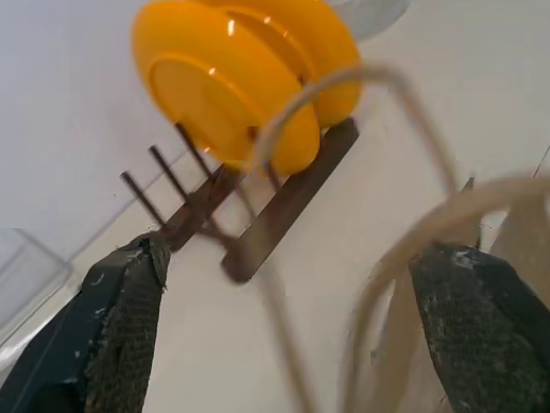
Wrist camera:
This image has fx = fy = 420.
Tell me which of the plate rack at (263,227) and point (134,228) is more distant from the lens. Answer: Point (134,228)
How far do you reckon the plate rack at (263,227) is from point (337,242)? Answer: ~6.4 cm
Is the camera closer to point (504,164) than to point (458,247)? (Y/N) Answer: N
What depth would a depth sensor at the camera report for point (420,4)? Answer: ~60.7 cm
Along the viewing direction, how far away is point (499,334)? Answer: ~7.0 cm
